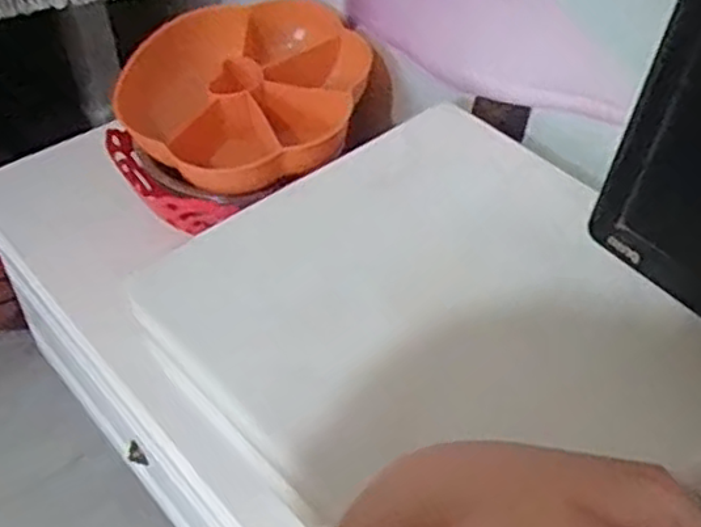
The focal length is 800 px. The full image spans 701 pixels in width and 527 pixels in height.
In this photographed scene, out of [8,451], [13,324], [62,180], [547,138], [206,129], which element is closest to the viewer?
[547,138]

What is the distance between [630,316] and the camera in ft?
1.73

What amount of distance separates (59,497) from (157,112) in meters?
0.50

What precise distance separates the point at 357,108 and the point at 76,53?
1.142 ft

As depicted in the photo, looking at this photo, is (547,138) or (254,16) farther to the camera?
(254,16)

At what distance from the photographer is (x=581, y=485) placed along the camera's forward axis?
0.27m

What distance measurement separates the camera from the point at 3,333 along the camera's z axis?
112.2cm

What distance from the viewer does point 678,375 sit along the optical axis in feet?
1.69

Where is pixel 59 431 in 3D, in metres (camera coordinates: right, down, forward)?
(-0.357, 0.208, 1.021)

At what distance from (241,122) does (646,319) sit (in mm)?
418

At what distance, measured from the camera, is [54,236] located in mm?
901

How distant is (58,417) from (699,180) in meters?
0.86

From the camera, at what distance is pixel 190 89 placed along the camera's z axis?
764mm

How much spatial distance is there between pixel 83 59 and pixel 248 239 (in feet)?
1.38

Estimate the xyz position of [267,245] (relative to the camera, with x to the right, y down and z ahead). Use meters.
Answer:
(-0.062, -0.014, 0.616)

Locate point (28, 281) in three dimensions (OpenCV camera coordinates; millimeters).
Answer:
(-289, 16, 747)

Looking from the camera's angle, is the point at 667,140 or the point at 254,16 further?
the point at 254,16

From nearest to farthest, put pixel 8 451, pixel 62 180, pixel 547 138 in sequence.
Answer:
1. pixel 547 138
2. pixel 62 180
3. pixel 8 451

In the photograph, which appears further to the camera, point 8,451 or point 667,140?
point 8,451

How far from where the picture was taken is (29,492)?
990 mm

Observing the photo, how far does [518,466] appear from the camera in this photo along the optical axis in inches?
10.94

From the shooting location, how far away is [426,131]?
2.063 feet

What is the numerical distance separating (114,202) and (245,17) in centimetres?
25.7
